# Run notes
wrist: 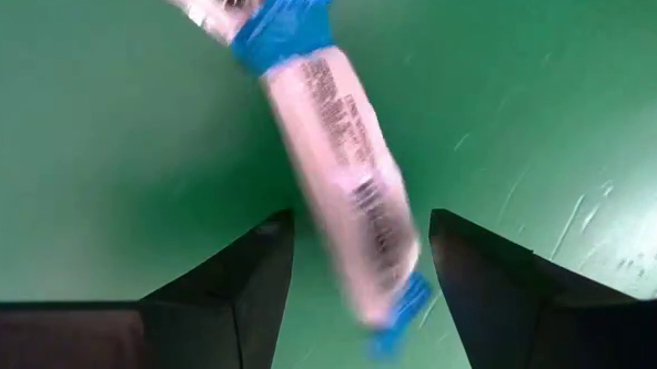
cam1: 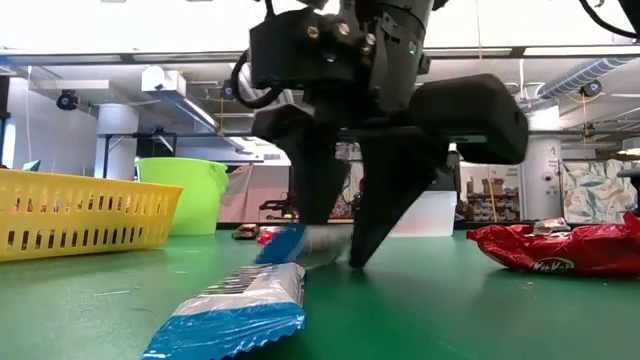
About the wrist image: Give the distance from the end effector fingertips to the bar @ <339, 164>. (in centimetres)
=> 3 centimeters
